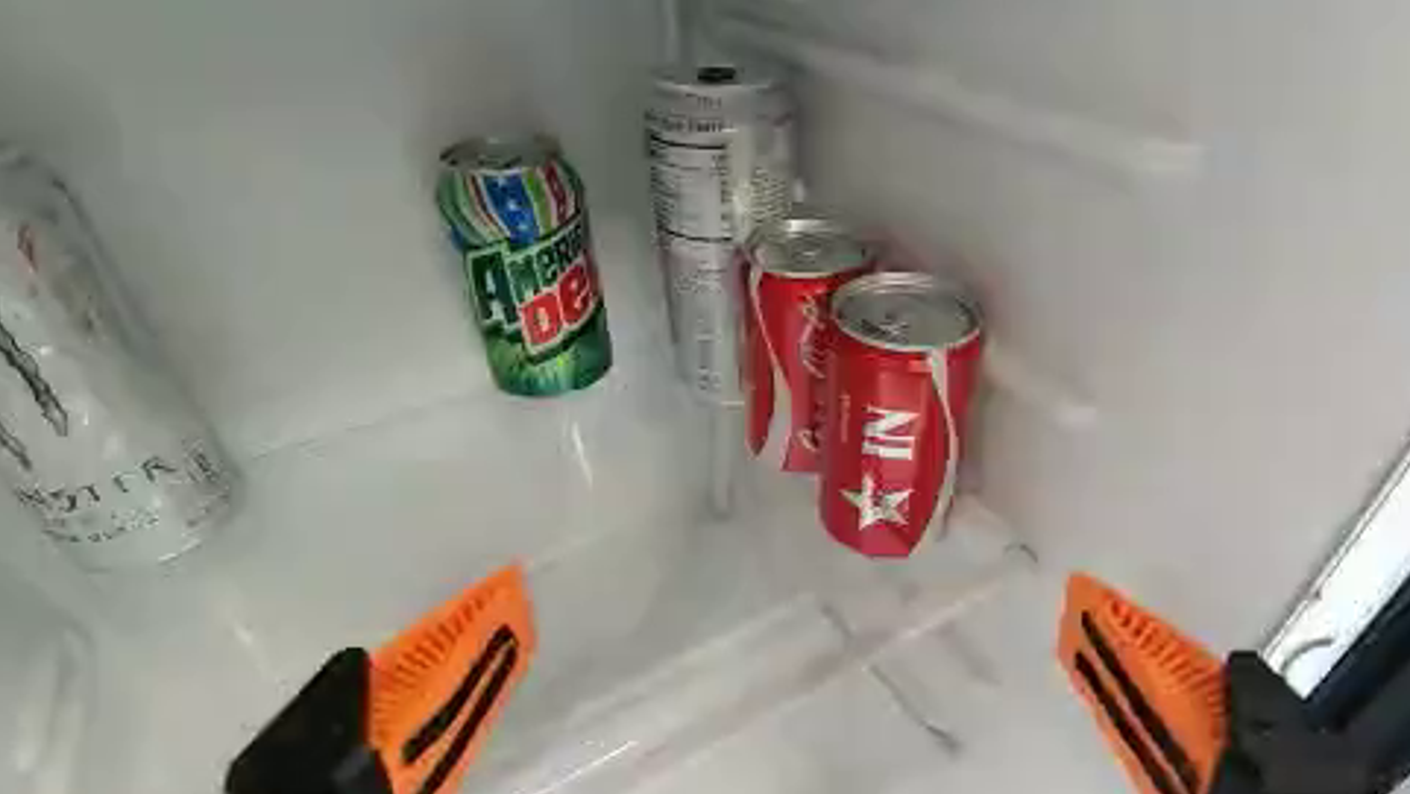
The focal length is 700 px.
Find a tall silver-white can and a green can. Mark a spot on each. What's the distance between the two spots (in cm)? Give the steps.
Tall silver-white can: pixel (719, 215), depth ≈ 30.1 cm
Green can: pixel (529, 268), depth ≈ 32.2 cm
Difference across the image ≈ 9.2 cm
Depth difference = 32.2 - 30.1 = 2.1 cm
Distance = √(difference across the image² + depth difference²) = √(9.2² + 2.1²) = 9.4 cm
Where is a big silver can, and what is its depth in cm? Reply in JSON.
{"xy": [33, 361], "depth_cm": 22.3}
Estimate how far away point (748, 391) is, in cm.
32.1
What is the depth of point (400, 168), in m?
0.32
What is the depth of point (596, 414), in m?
0.43
